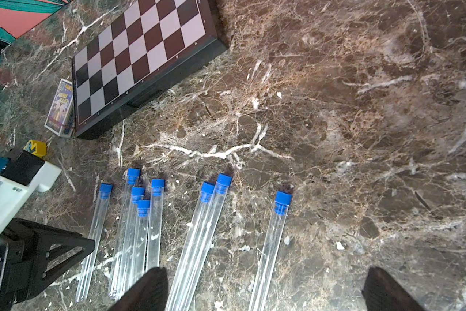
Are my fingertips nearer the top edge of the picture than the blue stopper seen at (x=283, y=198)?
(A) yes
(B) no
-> (B) no
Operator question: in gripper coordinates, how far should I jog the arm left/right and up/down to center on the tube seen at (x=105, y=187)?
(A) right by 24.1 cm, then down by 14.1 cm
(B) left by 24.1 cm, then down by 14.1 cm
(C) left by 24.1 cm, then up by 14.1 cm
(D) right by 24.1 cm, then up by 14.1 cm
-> (B) left by 24.1 cm, then down by 14.1 cm
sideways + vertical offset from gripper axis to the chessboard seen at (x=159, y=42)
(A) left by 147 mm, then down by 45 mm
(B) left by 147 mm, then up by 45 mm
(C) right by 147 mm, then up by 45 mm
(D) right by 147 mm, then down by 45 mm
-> (B) left by 147 mm, then up by 45 mm
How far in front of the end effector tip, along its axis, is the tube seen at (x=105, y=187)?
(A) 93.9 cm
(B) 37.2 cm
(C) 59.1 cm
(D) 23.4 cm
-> (D) 23.4 cm
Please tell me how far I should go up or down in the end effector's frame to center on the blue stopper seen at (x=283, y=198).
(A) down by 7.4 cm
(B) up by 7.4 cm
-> (A) down by 7.4 cm
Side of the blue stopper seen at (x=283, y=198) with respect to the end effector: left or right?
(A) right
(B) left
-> (A) right
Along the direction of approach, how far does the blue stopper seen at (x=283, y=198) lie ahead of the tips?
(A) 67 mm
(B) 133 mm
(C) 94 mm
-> (B) 133 mm
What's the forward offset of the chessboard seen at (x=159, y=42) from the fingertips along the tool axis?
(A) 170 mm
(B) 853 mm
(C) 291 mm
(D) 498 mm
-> (C) 291 mm
